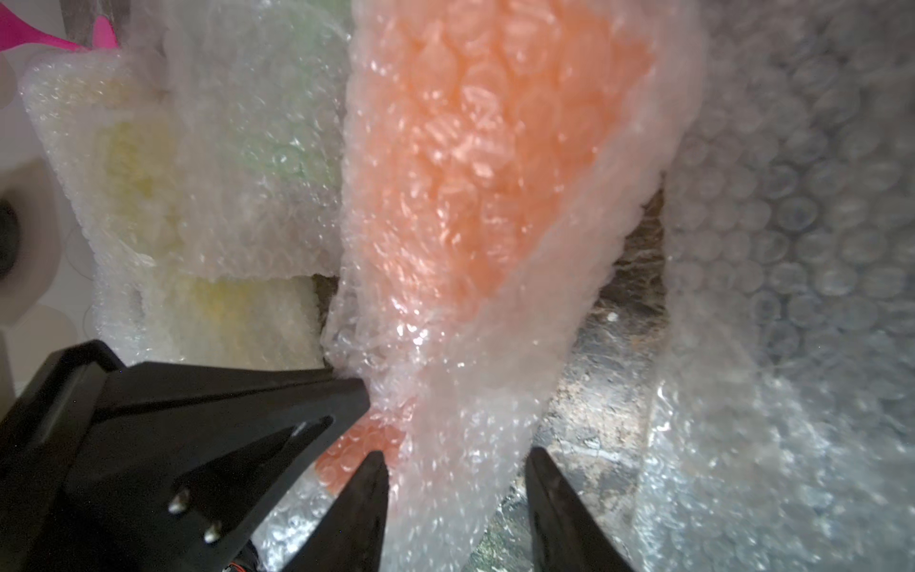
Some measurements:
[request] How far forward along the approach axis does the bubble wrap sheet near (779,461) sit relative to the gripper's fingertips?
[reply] 15 mm forward.
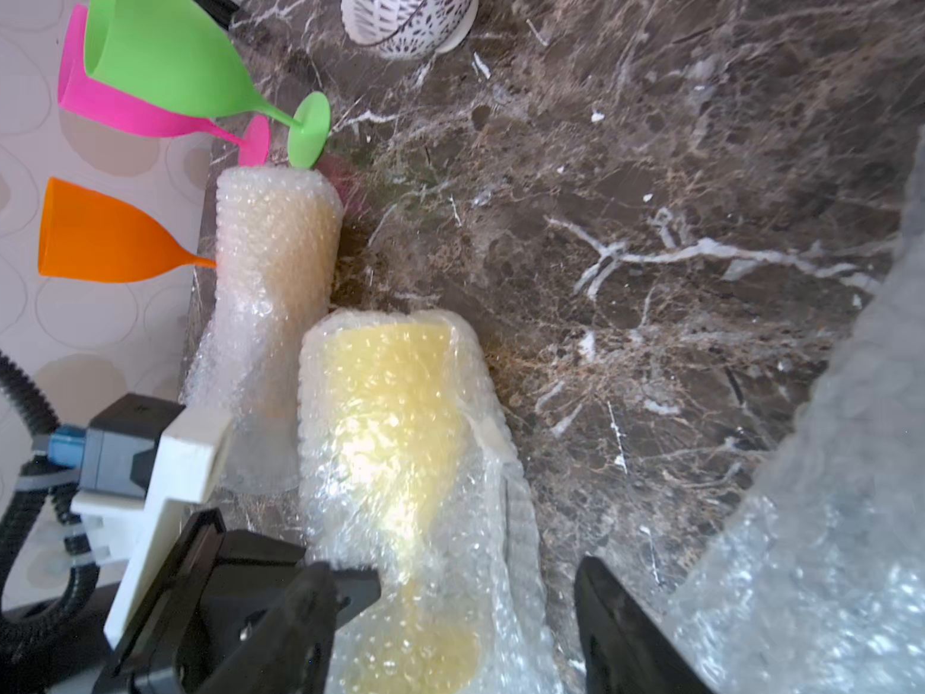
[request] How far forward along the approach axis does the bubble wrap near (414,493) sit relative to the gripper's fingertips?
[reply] 90 mm forward.
